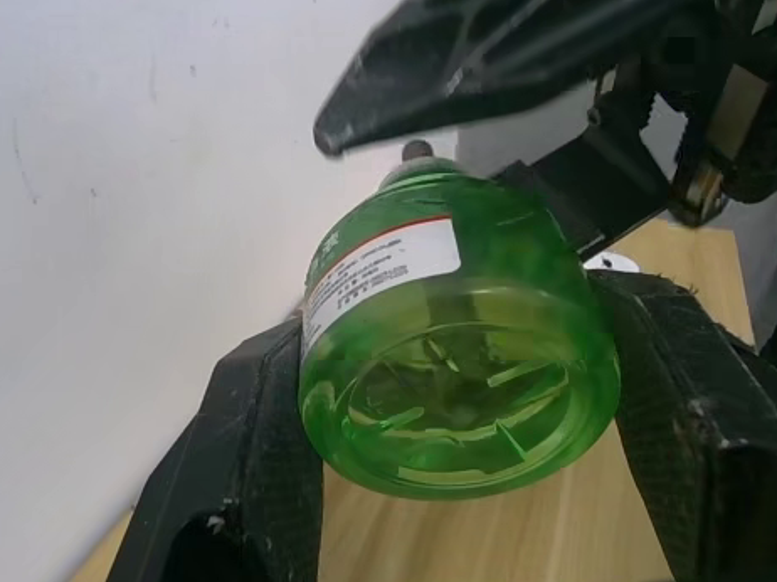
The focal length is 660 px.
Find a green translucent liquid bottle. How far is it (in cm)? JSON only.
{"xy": [459, 367], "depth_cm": 8.4}
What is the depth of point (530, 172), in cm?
14.9
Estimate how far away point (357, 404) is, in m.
0.084
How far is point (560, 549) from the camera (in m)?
0.273
